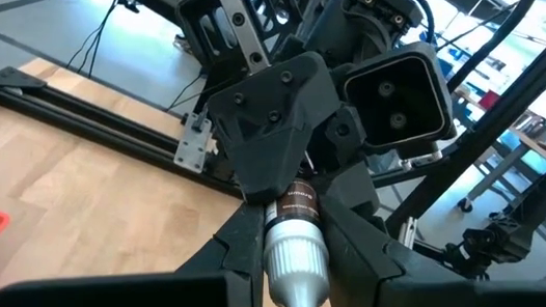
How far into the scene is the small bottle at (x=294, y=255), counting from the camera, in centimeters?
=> That's 8.3 cm.
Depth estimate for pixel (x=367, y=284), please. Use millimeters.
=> It's 71 mm away.
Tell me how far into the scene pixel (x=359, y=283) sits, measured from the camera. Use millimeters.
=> Depth: 75 mm.
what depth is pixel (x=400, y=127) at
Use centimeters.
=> It's roughly 18.5 cm from the lens.
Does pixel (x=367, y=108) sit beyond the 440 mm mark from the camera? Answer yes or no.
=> no
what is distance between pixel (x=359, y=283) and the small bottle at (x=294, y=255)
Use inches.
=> Straight line: 0.6 in.
